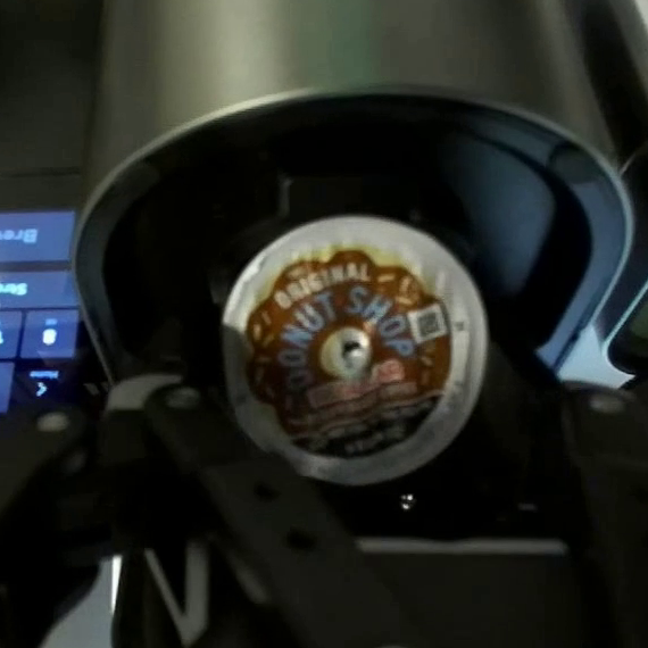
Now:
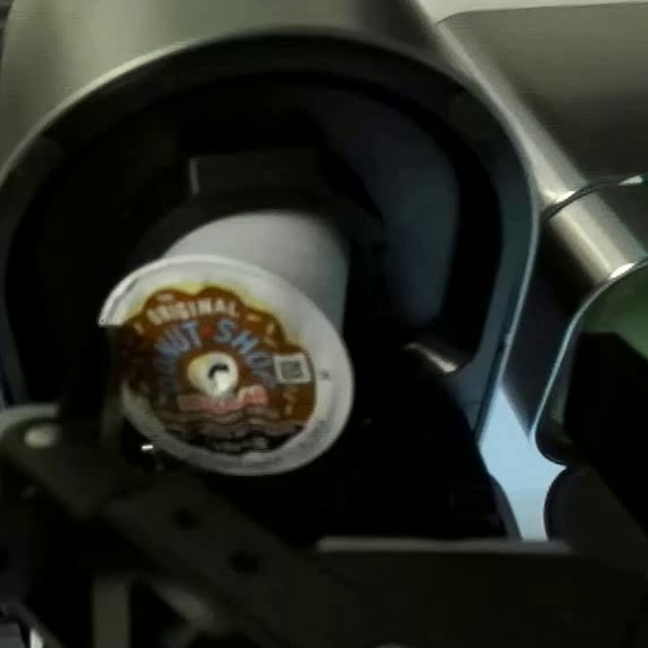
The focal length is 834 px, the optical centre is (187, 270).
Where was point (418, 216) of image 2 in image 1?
[509, 223]
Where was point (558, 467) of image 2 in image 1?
[628, 375]
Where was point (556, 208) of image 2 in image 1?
out of view
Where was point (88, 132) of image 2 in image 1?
[186, 161]
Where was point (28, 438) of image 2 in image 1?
on the gripper
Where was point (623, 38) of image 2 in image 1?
out of view
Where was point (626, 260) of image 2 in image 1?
out of view
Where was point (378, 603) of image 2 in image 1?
on the gripper
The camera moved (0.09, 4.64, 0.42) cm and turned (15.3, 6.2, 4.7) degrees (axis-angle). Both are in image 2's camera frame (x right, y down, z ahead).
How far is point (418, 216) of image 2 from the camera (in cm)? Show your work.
Same point in image 1: (509, 223)
Lens distortion: small
Without the rotation = (509, 223) rotated by (-15.3, -6.2, -4.7) degrees = (417, 424)
Disparity in y = 424 − 216 = 208 px
Pixels from centre = 424 − 270 = 154 px
Depth = (focal length × move down − pixels from centre × move ahead) / disparity = (834 × 4.64 − 154 × 0.42) / 208 = (3869.76 − 64.68) / 208 = 3805.08 / 208 = 18.3 cm
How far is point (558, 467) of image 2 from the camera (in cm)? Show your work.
Same point in image 1: (628, 375)
Lens distortion: small
Without the rotation = (628, 375) rotated by (-15.3, -6.2, -4.7) degrees = (558, 568)
Disparity in y = 568 − 467 = 101 px
Pixels from centre = 568 − 270 = 298 px
Depth = (focal length × move down − pixels from centre × move ahead) / disparity = (834 × 4.64 − 298 × 0.42) / 101 = (3869.76 − 125.16) / 101 = 3744.6 / 101 = 37.1 cm
